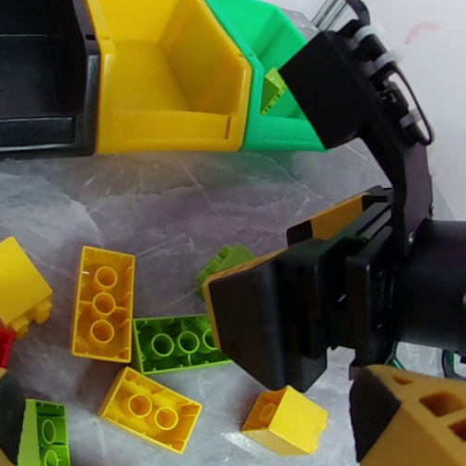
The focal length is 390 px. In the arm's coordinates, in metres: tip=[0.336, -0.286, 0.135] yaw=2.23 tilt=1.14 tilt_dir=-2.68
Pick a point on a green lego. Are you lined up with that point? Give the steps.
Green lego: pixel (168, 343)
Spot straight below the gripper: (108, 415)
Gap right in the image ≈ 0.033 m
Gap up in the image ≈ 0.045 m
Image right, in the arm's axes = (cos(yaw), sin(yaw)) = (cos(2.23), sin(2.23)) = (-0.612, 0.790)
Image up, in the arm's axes = (-sin(yaw), cos(yaw)) = (-0.790, -0.612)
Move = gap right · image right + gap up · image up = 0.033 · (-0.612, 0.790) + 0.045 · (-0.790, -0.612) = (-0.056, -0.001) m
New position = tip + move = (0.336, -0.286) + (-0.056, -0.001) = (0.280, -0.287) m
Length of the move = √((-0.056)² + (-0.001)²) = 0.056 m
Lined up (within 0.02 m)? 0.056 ≥ 0.02, so no
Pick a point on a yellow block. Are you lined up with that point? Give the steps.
Yellow block: pixel (285, 421)
Spot straight below the gripper: (108, 415)
Gap right in the image ≈ 0.102 m
Gap up in the image ≈ -0.002 m
Image right, in the arm's axes = (cos(yaw), sin(yaw)) = (cos(2.23), sin(2.23)) = (-0.612, 0.790)
Image up, in the arm's axes = (-sin(yaw), cos(yaw)) = (-0.790, -0.612)
Move = gap right · image right + gap up · image up = 0.102 · (-0.612, 0.790) + (-0.002) · (-0.790, -0.612) = (-0.061, 0.082) m
New position = tip + move = (0.336, -0.286) + (-0.061, 0.082) = (0.275, -0.204) m
Length of the move = √((-0.061)² + 0.082²) = 0.102 m
Lined up (within 0.02 m)? 0.102 ≥ 0.02, so no
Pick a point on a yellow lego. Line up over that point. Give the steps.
Yellow lego: pixel (9, 284)
Spot straight below the gripper: (108, 415)
Gap right in the image ≈ -0.059 m
Gap up in the image ≈ 0.058 m
Image right, in the arm's axes = (cos(yaw), sin(yaw)) = (cos(2.23), sin(2.23)) = (-0.612, 0.790)
Image up, in the arm's axes = (-sin(yaw), cos(yaw)) = (-0.790, -0.612)
Move = gap right · image right + gap up · image up = -0.059 · (-0.612, 0.790) + 0.058 · (-0.790, -0.612) = (-0.010, -0.082) m
New position = tip + move = (0.336, -0.286) + (-0.010, -0.082) = (0.326, -0.368) m
Length of the move = √((-0.010)² + (-0.082)²) = 0.083 m
Already lined up (within 0.02 m)? 0.083 ≥ 0.02, so no
